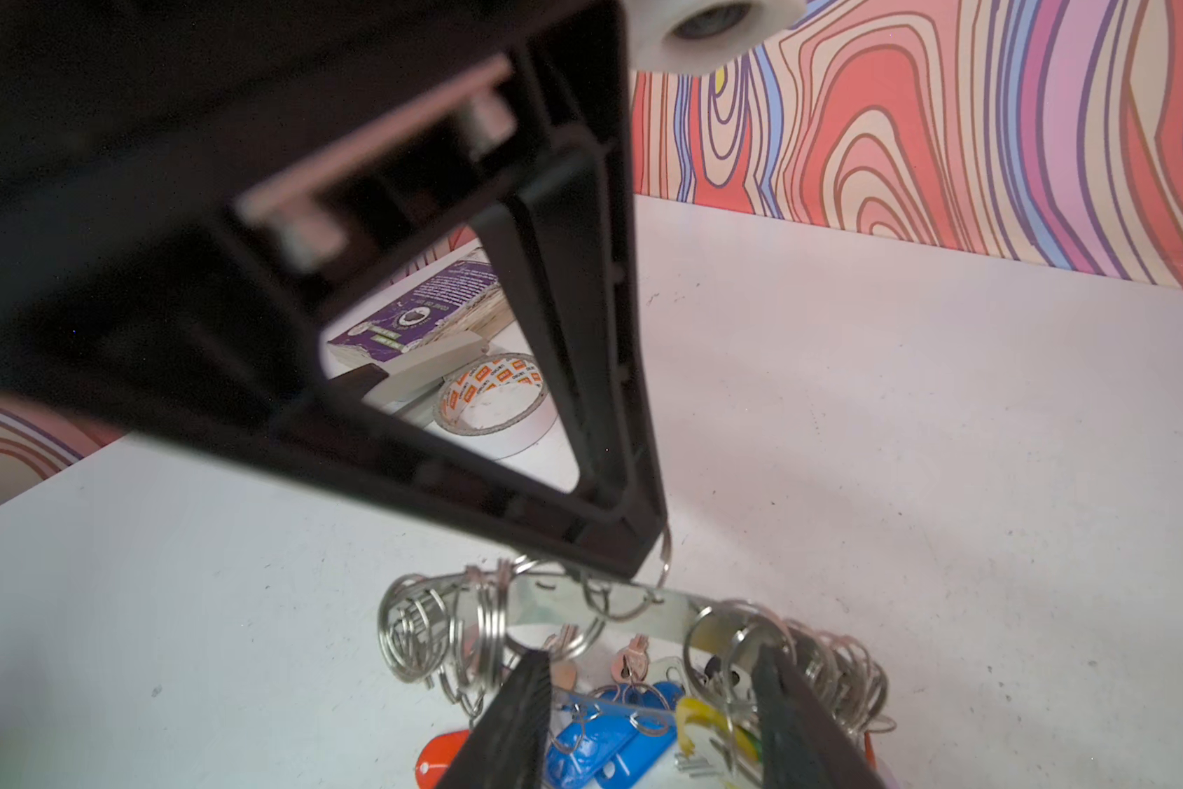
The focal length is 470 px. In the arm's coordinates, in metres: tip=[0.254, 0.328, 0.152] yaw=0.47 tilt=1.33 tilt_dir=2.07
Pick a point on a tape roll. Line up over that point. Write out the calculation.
Tape roll: pixel (473, 397)
Spot straight below the gripper: below the picture
Error right in the picture ≈ -0.149 m
Error up in the picture ≈ 0.252 m
Picture right, in the arm's axes = (cos(yaw), sin(yaw)) = (cos(0.47), sin(0.47)) = (0.892, 0.453)
Picture up, in the arm's axes = (-sin(yaw), cos(yaw)) = (-0.453, 0.892)
Move = error right × picture right + error up × picture up = -0.149 × (0.892, 0.453) + 0.252 × (-0.453, 0.892) = (-0.247, 0.157) m
Goal = tip + move = (0.254, 0.328) + (-0.247, 0.157) = (0.007, 0.485) m
Length of the move = √((-0.247)² + 0.157²) = 0.293 m
Lined up before moving (within 0.02 m)? 0.293 ≥ 0.02, so no
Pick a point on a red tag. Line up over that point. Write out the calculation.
Red tag: pixel (431, 753)
Spot straight below the gripper: below the picture
Error right in the picture ≈ -0.113 m
Error up in the picture ≈ 0.028 m
Picture right, in the arm's axes = (cos(yaw), sin(yaw)) = (cos(0.47), sin(0.47)) = (0.892, 0.453)
Picture up, in the arm's axes = (-sin(yaw), cos(yaw)) = (-0.453, 0.892)
Move = error right × picture right + error up × picture up = -0.113 × (0.892, 0.453) + 0.028 × (-0.453, 0.892) = (-0.113, -0.026) m
Goal = tip + move = (0.254, 0.328) + (-0.113, -0.026) = (0.141, 0.302) m
Length of the move = √((-0.113)² + (-0.026)²) = 0.116 m
Lined up before moving (within 0.02 m)? 0.116 ≥ 0.02, so no
